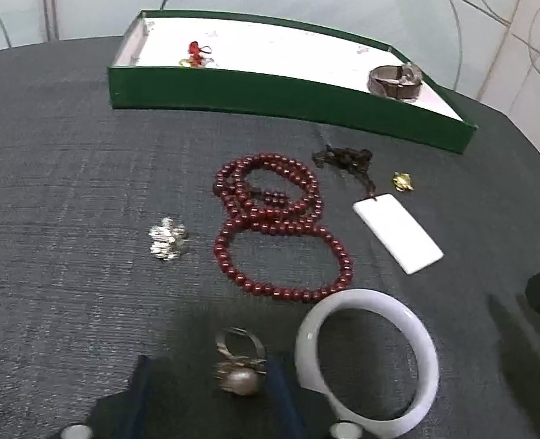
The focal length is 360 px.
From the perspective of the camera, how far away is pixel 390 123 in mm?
292

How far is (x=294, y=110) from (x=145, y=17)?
0.249m

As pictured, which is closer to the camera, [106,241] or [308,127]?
[106,241]

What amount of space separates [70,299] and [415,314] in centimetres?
16.7

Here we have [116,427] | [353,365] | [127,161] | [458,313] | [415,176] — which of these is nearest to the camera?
[116,427]

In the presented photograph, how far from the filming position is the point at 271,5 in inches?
17.34

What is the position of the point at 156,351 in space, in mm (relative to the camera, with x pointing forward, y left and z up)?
(128, 44, -51)

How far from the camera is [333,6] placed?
0.450 metres

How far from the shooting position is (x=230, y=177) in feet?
0.698

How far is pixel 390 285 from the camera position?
18.0cm

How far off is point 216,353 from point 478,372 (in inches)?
5.43

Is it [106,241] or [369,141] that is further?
[369,141]

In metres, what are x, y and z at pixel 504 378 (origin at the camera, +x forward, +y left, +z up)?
(0.155, -0.137, -0.080)

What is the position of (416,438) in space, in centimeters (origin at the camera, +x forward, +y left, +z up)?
(12.4, -6.8, -8.9)

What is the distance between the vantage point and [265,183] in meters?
0.216

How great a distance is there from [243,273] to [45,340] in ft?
0.307

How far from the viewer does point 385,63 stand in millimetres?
451

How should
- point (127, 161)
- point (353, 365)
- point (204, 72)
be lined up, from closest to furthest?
point (353, 365), point (127, 161), point (204, 72)

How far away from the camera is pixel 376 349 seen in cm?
15.1

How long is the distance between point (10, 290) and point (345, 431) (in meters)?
0.149

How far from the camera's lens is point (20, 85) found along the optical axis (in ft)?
0.869

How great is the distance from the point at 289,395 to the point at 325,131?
0.224 meters

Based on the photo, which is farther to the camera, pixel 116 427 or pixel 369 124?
pixel 369 124
